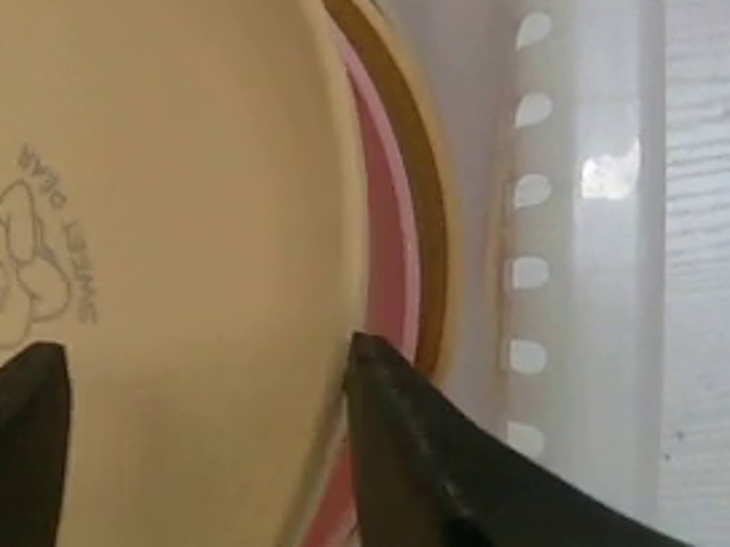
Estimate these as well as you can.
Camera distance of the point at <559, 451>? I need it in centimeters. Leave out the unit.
15.3
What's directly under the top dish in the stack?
A pink round dish
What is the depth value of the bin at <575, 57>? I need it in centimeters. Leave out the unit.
15.3
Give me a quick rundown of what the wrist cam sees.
Dark gripper fingers are at the rim of a round tan plate or dish printed with the words SWEET PEAR and a line drawing. Pink and brown round rims show beneath it. To the right is the pale translucent side of a container with a row of slots, then a light wood-grain surface.
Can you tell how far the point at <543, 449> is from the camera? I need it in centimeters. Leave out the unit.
15.3
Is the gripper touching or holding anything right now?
Yes, a dark finger is at the rim of the tan round dish.
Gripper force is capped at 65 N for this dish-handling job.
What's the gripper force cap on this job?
The gripper force cap is 65 N.
